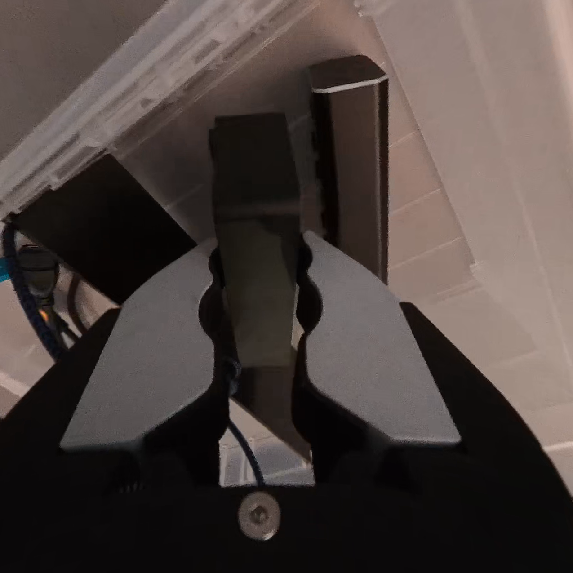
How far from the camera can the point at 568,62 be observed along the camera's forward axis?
65 mm

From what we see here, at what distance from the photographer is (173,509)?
5.2 cm

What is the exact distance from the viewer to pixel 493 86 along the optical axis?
0.287 feet

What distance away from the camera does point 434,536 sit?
0.170ft

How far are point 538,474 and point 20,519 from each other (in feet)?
0.263

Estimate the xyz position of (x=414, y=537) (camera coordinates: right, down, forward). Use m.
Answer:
(0.016, 0.033, 0.051)

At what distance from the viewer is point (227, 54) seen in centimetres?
14.6

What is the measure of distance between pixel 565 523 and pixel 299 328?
15.8 cm

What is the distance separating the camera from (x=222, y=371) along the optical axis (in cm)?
7.7

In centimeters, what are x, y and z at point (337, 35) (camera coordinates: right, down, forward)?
(2.0, -10.3, 14.4)

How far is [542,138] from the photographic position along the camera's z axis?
82 millimetres

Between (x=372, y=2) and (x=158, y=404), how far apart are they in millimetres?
160

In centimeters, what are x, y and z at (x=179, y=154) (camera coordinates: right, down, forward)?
(-5.5, -6.6, 17.4)

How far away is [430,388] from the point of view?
0.076 meters

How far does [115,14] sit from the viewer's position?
13.8 centimetres
